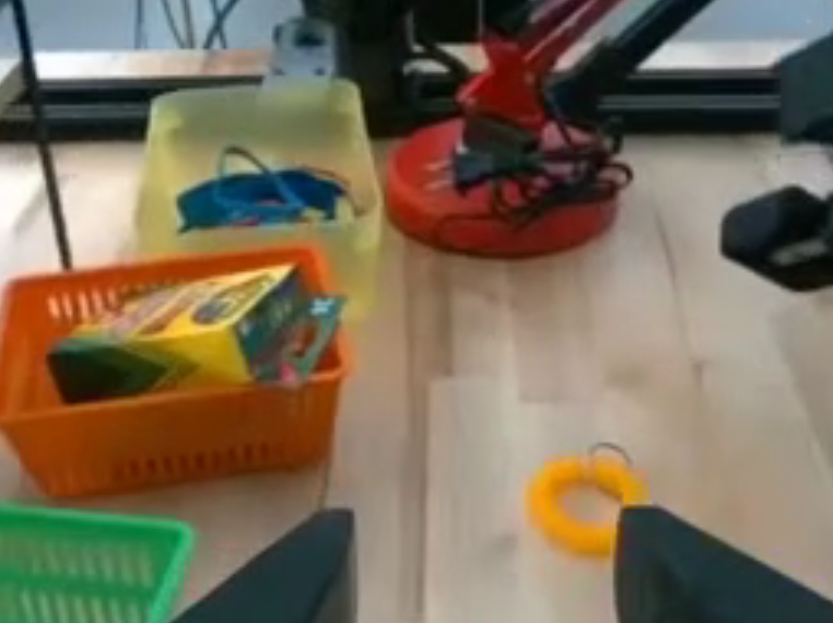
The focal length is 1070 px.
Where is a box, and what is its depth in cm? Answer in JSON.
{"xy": [201, 332], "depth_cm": 43.4}
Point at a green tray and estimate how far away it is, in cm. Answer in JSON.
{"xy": [4, 598], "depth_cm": 39.5}
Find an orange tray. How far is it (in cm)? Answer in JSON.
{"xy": [165, 437], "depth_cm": 45.0}
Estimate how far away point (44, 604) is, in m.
0.393
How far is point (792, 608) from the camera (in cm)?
8.1
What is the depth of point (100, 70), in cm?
85.8
